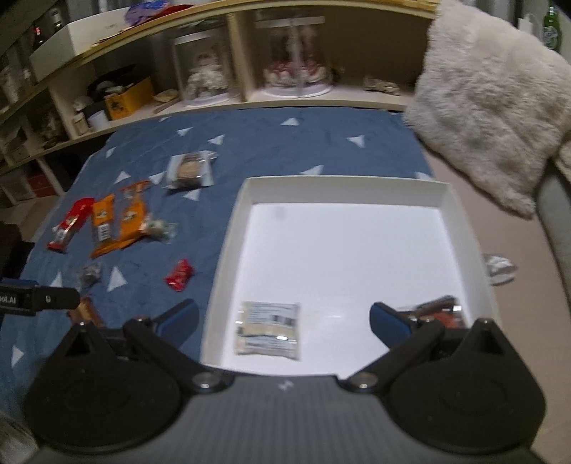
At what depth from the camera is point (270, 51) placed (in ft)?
1.884

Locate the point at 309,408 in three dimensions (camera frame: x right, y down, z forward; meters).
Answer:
(0.005, 0.035, 0.048)

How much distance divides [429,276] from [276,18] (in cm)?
63.7

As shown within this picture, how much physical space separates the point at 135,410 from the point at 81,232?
52.9cm

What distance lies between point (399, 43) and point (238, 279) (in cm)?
85.1

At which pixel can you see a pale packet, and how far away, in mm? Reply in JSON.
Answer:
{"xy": [268, 328], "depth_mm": 287}

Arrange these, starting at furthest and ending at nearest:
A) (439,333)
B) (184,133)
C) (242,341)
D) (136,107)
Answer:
(136,107)
(184,133)
(242,341)
(439,333)

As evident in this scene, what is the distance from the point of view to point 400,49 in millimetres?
624

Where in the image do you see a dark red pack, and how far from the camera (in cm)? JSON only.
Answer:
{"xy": [441, 311], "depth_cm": 25.6}

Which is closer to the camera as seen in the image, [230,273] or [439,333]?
[439,333]

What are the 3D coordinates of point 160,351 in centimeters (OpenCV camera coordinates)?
(-3.6, 3.2, 6.7)

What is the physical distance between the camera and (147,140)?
0.562m

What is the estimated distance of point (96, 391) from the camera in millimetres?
43

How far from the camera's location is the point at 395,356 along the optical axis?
66 millimetres

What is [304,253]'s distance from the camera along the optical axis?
1.184ft

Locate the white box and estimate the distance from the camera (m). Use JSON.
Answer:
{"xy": [460, 214], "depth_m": 0.322}

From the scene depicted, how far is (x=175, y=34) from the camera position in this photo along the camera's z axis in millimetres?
513

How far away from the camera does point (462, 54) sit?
31.9cm

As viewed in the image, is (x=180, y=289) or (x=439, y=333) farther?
(x=180, y=289)

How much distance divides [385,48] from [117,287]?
94.7 cm
